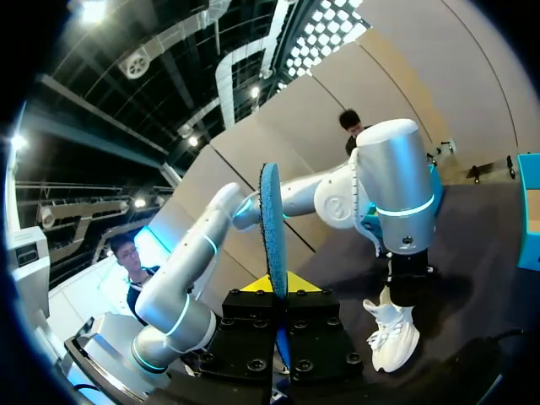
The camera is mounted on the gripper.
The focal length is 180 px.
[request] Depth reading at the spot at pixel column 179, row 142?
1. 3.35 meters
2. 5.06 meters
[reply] 2. 5.06 meters
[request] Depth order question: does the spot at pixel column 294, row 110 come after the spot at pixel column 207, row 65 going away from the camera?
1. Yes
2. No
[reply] 2. No
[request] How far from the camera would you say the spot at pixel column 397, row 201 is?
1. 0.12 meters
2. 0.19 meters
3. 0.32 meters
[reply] 2. 0.19 meters
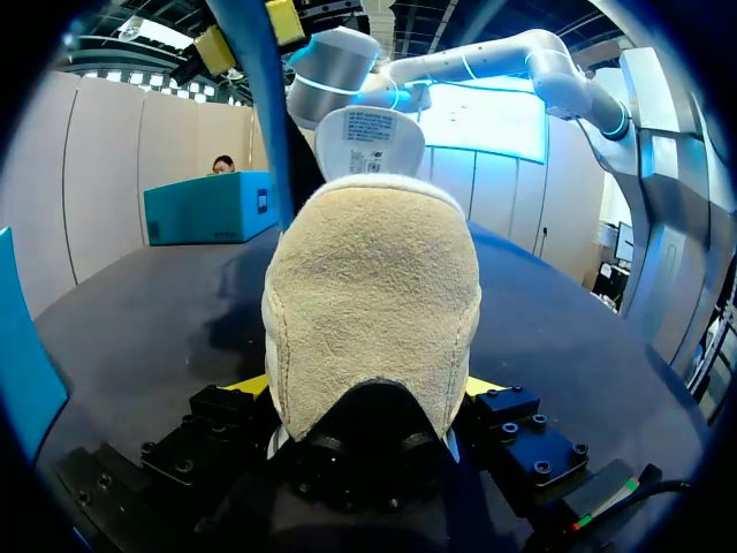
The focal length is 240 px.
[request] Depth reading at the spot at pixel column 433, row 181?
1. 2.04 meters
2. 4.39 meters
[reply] 1. 2.04 meters
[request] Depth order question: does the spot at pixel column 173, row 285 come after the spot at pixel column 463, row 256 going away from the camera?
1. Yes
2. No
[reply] 1. Yes
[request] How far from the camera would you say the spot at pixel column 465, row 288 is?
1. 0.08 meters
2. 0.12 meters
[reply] 1. 0.08 meters
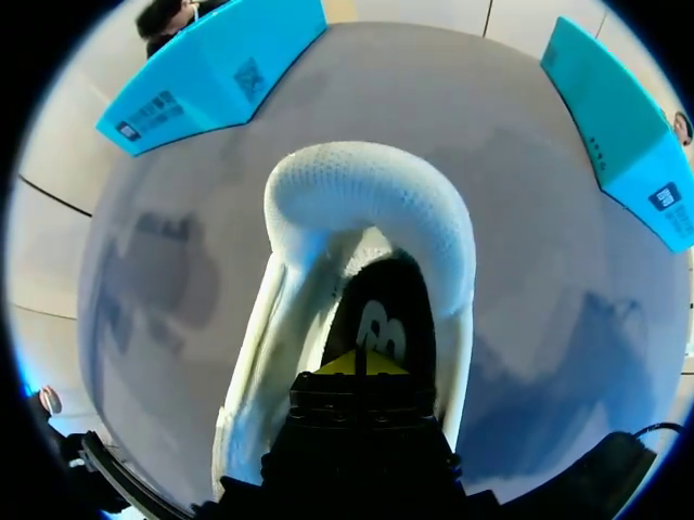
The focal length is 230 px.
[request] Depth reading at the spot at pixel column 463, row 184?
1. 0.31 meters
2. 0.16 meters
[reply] 2. 0.16 meters
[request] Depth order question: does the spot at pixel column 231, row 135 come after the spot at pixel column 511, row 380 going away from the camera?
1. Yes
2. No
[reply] 1. Yes
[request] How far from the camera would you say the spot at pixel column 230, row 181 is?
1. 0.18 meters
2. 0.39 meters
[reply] 1. 0.18 meters
